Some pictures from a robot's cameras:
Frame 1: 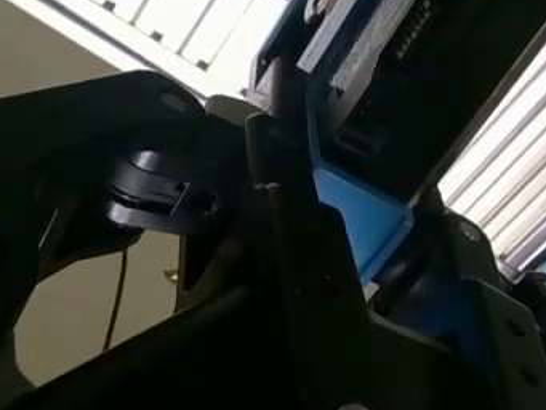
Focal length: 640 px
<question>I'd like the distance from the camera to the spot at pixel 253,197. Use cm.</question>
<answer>9.9cm</answer>
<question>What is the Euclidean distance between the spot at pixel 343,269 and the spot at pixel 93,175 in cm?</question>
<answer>4.0cm</answer>
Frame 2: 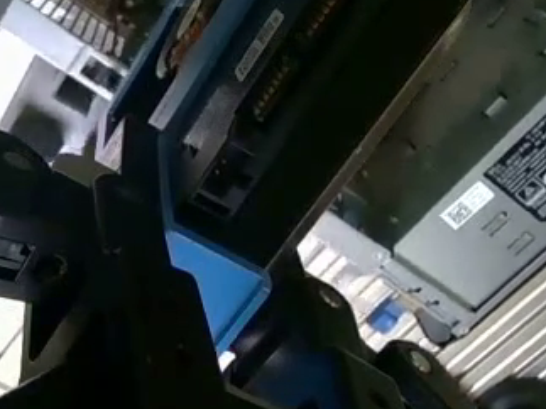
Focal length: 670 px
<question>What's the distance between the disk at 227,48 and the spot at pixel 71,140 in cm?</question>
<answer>35.4cm</answer>
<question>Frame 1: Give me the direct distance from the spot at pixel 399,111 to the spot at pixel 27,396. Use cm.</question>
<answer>8.6cm</answer>
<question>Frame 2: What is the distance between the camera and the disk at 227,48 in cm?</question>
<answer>14.6cm</answer>
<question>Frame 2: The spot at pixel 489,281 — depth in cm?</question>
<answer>37.8cm</answer>
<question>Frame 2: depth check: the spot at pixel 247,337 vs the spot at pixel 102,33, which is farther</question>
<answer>The spot at pixel 102,33</answer>
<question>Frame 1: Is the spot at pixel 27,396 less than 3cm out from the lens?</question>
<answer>No</answer>
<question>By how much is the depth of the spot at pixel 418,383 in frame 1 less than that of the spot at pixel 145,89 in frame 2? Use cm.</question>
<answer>10.5cm</answer>
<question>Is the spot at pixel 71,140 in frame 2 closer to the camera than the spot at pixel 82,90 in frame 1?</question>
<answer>No</answer>
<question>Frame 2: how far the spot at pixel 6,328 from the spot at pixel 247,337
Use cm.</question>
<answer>47.5cm</answer>
